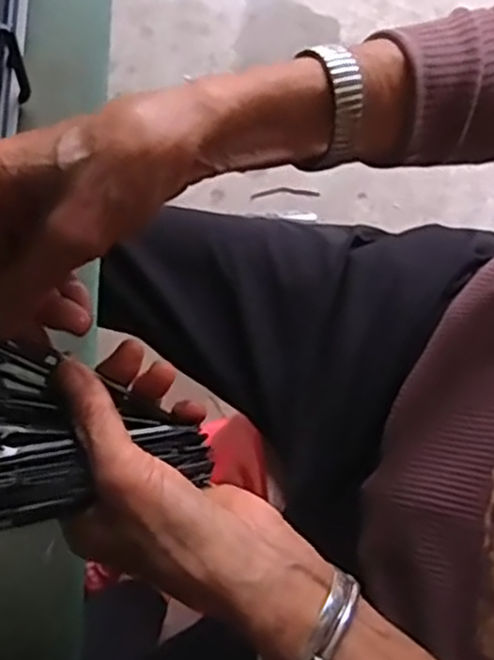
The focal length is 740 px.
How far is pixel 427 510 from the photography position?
419 mm

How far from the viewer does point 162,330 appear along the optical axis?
62.6cm

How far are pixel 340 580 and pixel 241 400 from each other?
0.908ft

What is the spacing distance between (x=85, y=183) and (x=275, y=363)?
0.292m

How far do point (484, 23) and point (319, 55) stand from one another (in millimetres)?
87

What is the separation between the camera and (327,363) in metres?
0.548

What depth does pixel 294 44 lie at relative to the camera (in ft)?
4.248

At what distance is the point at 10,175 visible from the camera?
29.4 centimetres

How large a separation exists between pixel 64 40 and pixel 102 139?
0.306 m

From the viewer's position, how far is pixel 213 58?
4.055ft

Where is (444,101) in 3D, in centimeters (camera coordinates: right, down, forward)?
(9.0, -10.9, 37.1)

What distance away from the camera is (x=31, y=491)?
30.9 centimetres

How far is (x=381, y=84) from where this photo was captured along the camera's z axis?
1.183ft

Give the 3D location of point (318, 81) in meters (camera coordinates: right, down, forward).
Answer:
(0.029, -0.111, 0.339)

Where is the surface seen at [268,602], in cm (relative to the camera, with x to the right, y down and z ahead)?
(0.6, 10.7, 29.7)

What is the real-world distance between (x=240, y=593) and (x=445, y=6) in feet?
4.241

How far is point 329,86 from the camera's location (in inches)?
13.41
